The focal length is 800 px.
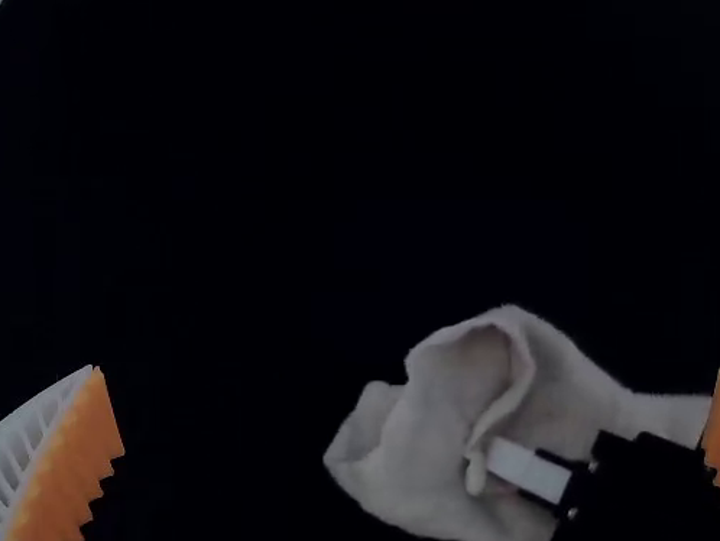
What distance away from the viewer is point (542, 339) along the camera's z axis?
36.3 cm

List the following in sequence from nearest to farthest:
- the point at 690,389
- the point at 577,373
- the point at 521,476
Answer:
the point at 521,476
the point at 577,373
the point at 690,389

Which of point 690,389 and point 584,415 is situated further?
point 690,389

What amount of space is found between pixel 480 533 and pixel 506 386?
2.74 inches

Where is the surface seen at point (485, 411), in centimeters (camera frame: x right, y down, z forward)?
(5.6, 6.3, 35.1)

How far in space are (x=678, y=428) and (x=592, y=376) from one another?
2.13 inches

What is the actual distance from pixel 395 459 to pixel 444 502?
0.103ft

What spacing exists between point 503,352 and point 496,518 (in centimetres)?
7.8

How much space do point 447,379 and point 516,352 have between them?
3.4cm

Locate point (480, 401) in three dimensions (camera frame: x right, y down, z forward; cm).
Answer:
(5.4, 5.9, 35.3)

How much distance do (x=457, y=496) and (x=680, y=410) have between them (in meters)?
0.12

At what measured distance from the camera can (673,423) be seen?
368 mm

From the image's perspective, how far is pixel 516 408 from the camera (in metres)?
0.35

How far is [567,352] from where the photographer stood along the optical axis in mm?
371

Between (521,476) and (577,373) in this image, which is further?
(577,373)

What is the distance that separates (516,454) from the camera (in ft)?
1.09

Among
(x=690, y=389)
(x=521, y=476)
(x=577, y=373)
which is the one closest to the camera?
(x=521, y=476)

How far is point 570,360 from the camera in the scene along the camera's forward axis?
37.1 centimetres

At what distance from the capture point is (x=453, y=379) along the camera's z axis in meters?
0.35

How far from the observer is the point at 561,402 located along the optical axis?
0.36 metres

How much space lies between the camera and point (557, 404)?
0.36m

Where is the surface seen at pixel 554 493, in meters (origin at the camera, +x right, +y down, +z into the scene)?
(0.079, 0.092, 0.308)

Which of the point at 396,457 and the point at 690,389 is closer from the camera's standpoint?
the point at 396,457
